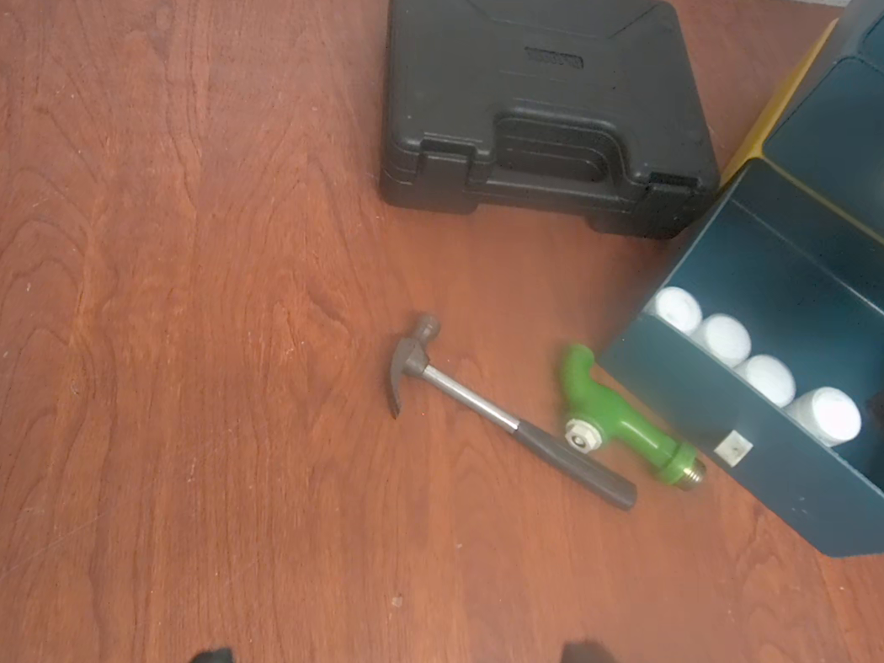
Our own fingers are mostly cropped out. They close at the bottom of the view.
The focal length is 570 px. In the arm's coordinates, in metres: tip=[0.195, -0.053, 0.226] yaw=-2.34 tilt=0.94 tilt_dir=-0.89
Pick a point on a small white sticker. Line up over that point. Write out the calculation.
Small white sticker: at (732, 448)
Going straight down, the gripper lands at: (338, 647)
Offset right in the picture: about 0.229 m
Offset up in the picture: about 0.097 m
Picture right, in the arm's axes = (cos(yaw), sin(yaw)) = (cos(-2.34), sin(-2.34)) = (-0.696, -0.718)
Picture up, in the arm's axes = (-sin(yaw), cos(yaw)) = (0.718, -0.696)
Move = offset right * picture right + offset up * picture up = 0.229 * (-0.696, -0.718) + 0.097 * (0.718, -0.696) = (-0.090, -0.232) m
New position = tip + move = (0.195, -0.053) + (-0.090, -0.232) = (0.105, -0.285) m
Length of the move = sqrt((-0.090)^2 + (-0.232)^2) = 0.249 m
Lined up to begin with (within 0.02 m)? 0.249 >= 0.02, so no
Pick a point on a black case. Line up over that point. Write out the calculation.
Black case: at (541, 87)
Going straight down, the gripper lands at: (338, 647)
Offset right in the picture: about 0.123 m
Offset up in the picture: about 0.323 m
Picture right, in the arm's axes = (cos(yaw), sin(yaw)) = (cos(-2.34), sin(-2.34)) = (-0.696, -0.718)
Picture up, in the arm's axes = (-sin(yaw), cos(yaw)) = (0.718, -0.696)
Move = offset right * picture right + offset up * picture up = 0.123 * (-0.696, -0.718) + 0.323 * (0.718, -0.696) = (0.146, -0.313) m
New position = tip + move = (0.195, -0.053) + (0.146, -0.313) = (0.341, -0.366) m
Length of the move = sqrt(0.146^2 + (-0.313)^2) = 0.345 m
Lined up to begin with (within 0.02 m)? 0.345 >= 0.02, so no
